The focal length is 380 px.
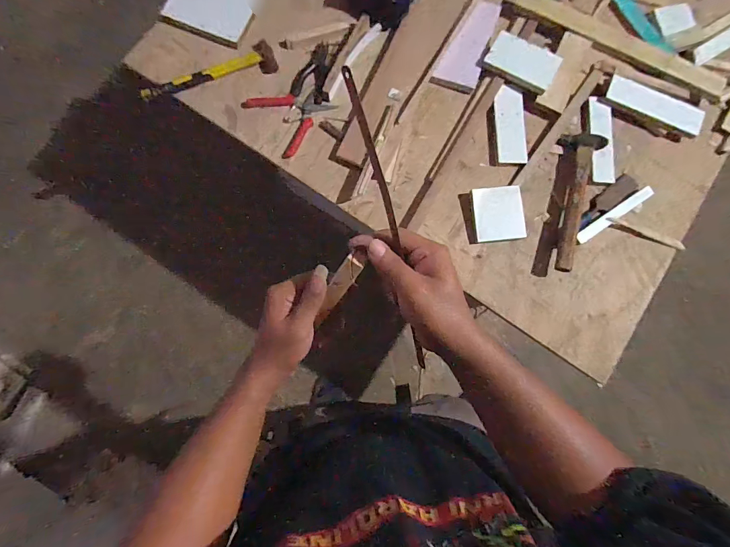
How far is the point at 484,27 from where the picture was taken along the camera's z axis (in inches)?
31.71

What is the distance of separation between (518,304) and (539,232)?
0.498ft

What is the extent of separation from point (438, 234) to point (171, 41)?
2.245 feet

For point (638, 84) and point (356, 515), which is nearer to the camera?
point (356, 515)

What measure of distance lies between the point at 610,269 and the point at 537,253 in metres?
0.158

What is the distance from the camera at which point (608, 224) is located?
76.6 centimetres

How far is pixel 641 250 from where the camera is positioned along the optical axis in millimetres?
778

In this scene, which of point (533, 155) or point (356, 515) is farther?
point (533, 155)

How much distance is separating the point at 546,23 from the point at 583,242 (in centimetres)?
49.0

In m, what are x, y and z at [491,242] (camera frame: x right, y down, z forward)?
(0.259, -0.064, 0.768)

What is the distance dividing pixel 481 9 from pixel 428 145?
311 millimetres

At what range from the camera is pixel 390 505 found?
1.048ft

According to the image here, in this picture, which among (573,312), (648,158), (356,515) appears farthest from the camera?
(648,158)

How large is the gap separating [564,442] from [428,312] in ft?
0.578

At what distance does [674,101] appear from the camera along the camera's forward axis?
0.802 m

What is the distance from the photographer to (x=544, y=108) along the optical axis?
0.808 meters

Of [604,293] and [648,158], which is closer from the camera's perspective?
[604,293]

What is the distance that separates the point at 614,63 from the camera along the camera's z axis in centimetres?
81.8

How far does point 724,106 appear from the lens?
821mm

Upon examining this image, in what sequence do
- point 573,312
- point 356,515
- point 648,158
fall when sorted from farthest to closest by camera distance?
point 648,158, point 573,312, point 356,515

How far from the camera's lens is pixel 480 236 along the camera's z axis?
2.527 feet

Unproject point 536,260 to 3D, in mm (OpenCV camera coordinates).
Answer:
(347, -27, 763)

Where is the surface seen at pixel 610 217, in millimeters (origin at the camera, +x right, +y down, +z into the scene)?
(501, -115, 769)
